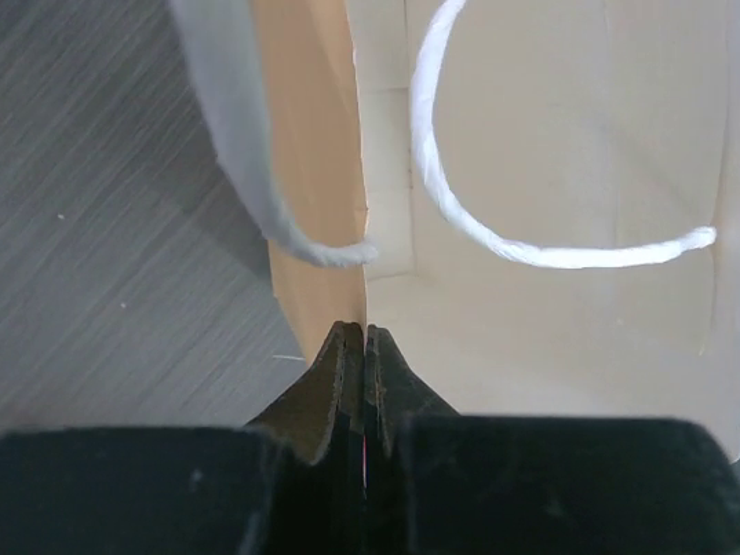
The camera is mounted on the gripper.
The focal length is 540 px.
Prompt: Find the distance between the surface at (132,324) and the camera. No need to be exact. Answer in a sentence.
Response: Relative to the camera, the surface at (132,324) sits at a depth of 39 centimeters.

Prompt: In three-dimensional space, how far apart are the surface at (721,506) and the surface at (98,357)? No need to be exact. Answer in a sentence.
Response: The distance from the surface at (721,506) to the surface at (98,357) is 42 centimeters.

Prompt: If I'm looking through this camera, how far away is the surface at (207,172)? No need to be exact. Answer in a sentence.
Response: From the lens, the surface at (207,172) is about 37 centimeters away.

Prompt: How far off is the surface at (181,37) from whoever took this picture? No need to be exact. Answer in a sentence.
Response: The surface at (181,37) has a depth from the camera of 35 centimeters.

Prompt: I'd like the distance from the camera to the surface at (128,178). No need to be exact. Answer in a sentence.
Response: The surface at (128,178) appears at a camera distance of 37 centimeters.

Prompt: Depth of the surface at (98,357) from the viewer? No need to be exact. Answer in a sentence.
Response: Relative to the camera, the surface at (98,357) sits at a depth of 39 centimeters.

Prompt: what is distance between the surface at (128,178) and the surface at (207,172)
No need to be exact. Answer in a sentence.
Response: Going straight from the surface at (128,178) to the surface at (207,172) covers 5 centimeters.

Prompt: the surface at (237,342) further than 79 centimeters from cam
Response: nope

